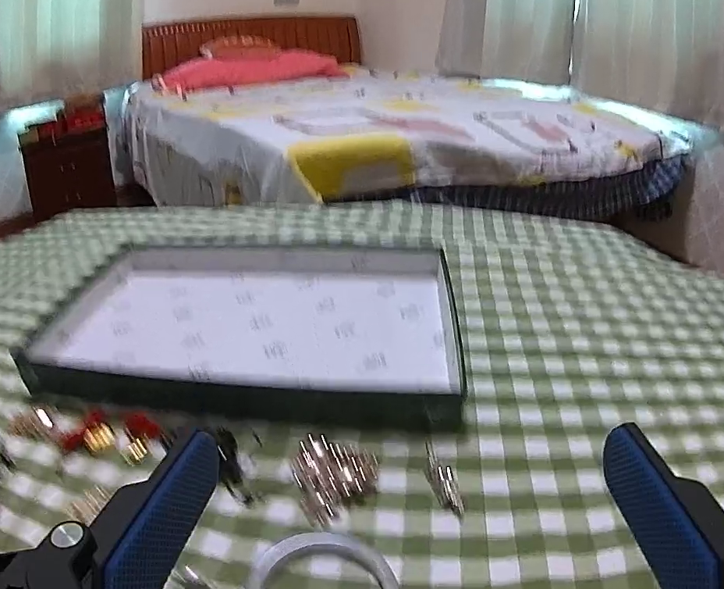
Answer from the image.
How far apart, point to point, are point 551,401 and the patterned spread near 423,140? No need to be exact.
59 centimeters

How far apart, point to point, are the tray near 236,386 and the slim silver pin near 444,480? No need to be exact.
13 centimeters

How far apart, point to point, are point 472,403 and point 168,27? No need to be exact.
264 centimeters

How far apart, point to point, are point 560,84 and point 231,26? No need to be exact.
181 centimeters

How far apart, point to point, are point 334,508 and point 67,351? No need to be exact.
27 centimeters

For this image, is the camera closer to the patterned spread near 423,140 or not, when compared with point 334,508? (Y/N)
N

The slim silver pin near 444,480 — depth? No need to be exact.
25 centimeters

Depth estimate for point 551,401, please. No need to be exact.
30 centimeters

